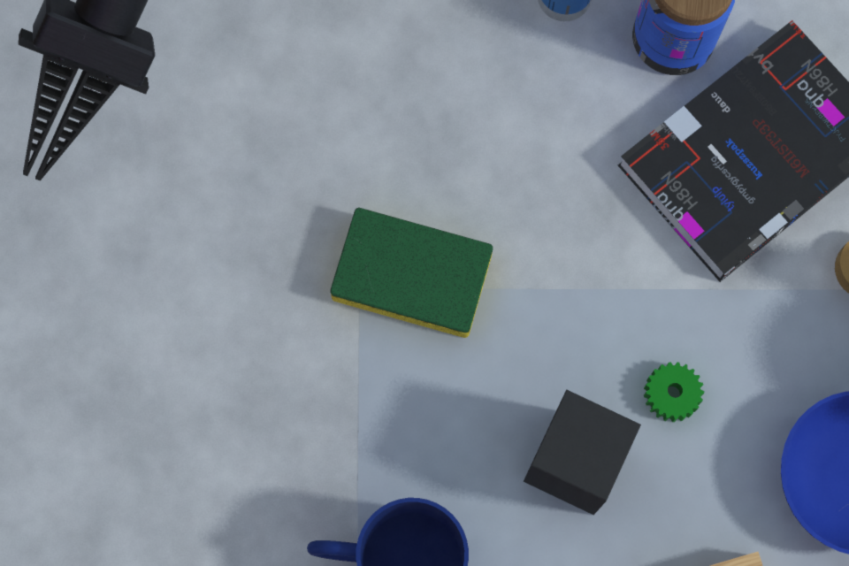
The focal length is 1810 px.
[request] What is the true length of the sponge at [411, 272], not its size in pixels (meters)? Leave out the unit.
[reply] 0.11
[request] Can the hand, opened 0.064 m, get around the gear at [669, 402]?
[reply] Yes.
[request] Before I do anything, I need to know how wide the sponge at [411, 272] is. [meters] Leave out the unit.
[reply] 0.07
[request] What's the actual width across the box at [582, 453] (meters)? Leave out the unit.
[reply] 0.06
